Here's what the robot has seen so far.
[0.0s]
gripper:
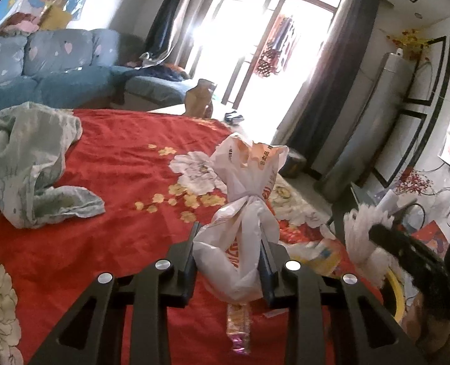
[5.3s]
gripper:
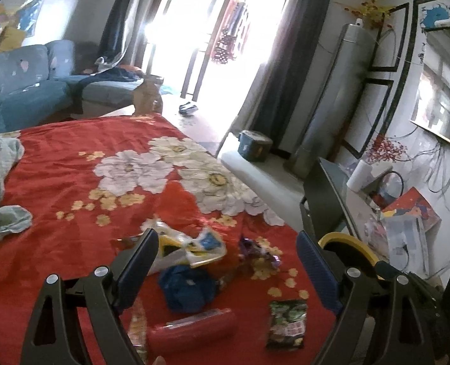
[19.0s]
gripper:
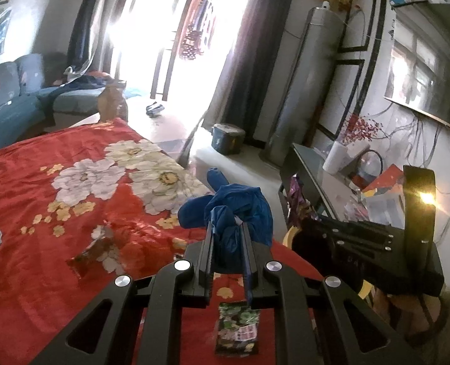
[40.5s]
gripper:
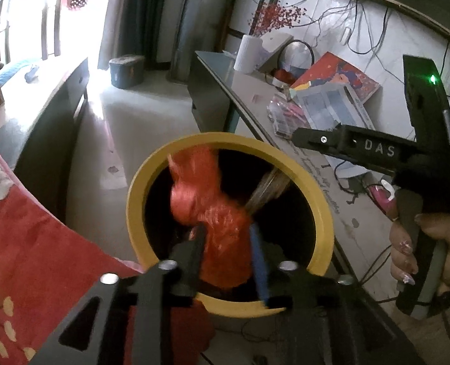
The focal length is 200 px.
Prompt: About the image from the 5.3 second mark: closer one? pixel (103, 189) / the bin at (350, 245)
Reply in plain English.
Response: Pixel (103, 189).

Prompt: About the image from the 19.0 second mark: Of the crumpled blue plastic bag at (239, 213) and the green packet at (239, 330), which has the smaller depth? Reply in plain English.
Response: The crumpled blue plastic bag is the nearer one.

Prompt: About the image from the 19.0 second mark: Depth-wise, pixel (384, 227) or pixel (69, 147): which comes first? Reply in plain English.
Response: Pixel (384, 227), by the look of it.

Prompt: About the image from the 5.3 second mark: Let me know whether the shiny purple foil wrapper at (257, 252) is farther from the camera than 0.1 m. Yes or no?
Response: yes

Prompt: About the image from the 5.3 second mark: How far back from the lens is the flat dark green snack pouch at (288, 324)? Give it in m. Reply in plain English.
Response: The flat dark green snack pouch at (288, 324) sits about 0.18 m away.

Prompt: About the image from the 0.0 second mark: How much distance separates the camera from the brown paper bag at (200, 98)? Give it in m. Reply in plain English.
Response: Maybe 0.97 m.

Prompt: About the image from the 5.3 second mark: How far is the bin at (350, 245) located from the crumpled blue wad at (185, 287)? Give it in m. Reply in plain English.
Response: Roughly 0.51 m in a straight line.

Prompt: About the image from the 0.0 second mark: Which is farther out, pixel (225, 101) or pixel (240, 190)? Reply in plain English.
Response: Pixel (225, 101).

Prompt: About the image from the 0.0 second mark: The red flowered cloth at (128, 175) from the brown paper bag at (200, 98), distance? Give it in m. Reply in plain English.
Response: 0.80 m

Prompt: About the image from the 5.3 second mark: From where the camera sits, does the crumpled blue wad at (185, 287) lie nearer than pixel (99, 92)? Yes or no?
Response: yes

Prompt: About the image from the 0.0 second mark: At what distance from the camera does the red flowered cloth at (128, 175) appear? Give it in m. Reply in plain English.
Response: Depth: 0.30 m.

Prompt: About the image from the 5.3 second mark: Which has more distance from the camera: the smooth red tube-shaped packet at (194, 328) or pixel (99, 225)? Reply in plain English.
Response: The more distant is pixel (99, 225).

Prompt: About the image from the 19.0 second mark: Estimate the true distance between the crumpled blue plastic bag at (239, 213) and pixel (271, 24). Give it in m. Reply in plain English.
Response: About 2.14 m, straight-line.

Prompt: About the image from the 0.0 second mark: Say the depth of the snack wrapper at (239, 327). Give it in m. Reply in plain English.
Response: The camera is 0.15 m from the snack wrapper at (239, 327).

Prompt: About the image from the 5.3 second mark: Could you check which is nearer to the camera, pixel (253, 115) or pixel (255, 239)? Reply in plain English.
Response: Pixel (255, 239) is nearer.

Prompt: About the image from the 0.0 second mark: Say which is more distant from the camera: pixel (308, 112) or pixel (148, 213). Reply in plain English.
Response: Pixel (308, 112), I'd say.

